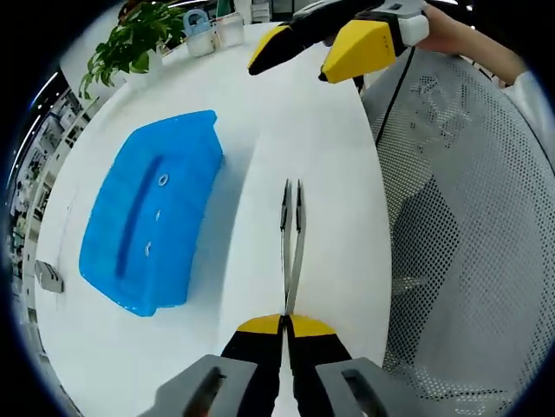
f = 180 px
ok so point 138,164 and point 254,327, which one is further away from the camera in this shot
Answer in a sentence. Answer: It's point 138,164.
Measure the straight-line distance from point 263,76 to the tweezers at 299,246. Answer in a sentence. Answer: I'd say 300 millimeters.
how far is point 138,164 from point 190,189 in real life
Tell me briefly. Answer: Straight line: 112 millimeters.
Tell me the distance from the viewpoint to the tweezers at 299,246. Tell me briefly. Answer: Maybe 138 millimeters.
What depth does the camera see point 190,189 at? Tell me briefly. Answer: 118 millimeters.
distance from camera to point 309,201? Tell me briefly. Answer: 151 millimeters from the camera.
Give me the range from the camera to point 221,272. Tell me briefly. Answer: Approximately 132 millimeters.
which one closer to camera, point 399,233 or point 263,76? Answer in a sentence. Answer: It looks like point 399,233 is nearer.
